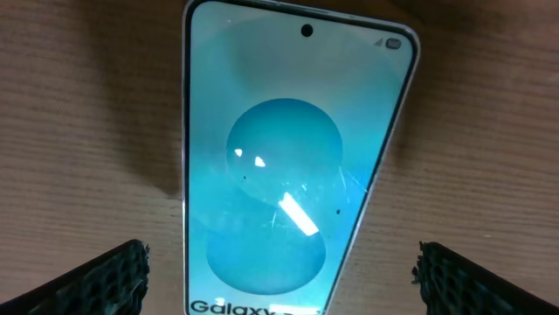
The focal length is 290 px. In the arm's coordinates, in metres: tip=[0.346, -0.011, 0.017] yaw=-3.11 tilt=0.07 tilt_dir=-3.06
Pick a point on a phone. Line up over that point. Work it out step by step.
Phone: at (298, 74)
Going straight down, the gripper lands at: (276, 222)
Gap right in the picture ≈ 0.008 m
Gap up in the picture ≈ 0.057 m
Picture right, in the arm's axes = (cos(yaw), sin(yaw)) = (cos(-3.11), sin(-3.11)) = (-1.000, -0.032)
Picture up, in the arm's axes = (-sin(yaw), cos(yaw)) = (0.032, -1.000)
Move = gap right × picture right + gap up × picture up = 0.008 × (-1.000, -0.032) + 0.057 × (0.032, -1.000) = (-0.006, -0.057) m
New position = tip + move = (0.346, -0.011) + (-0.006, -0.057) = (0.340, -0.068) m
Length of the move = √((-0.006)² + (-0.057)²) = 0.057 m
Lined up already (within 0.02 m)? 0.057 ≥ 0.02, so no
